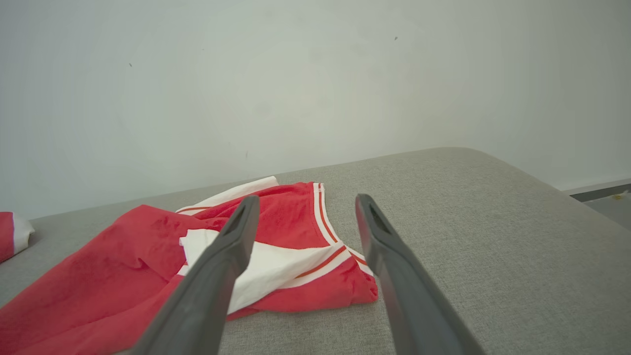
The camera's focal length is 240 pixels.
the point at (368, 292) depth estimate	197 mm
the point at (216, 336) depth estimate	66 mm
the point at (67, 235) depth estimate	364 mm
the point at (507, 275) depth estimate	202 mm
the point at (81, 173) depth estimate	605 mm
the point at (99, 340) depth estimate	194 mm
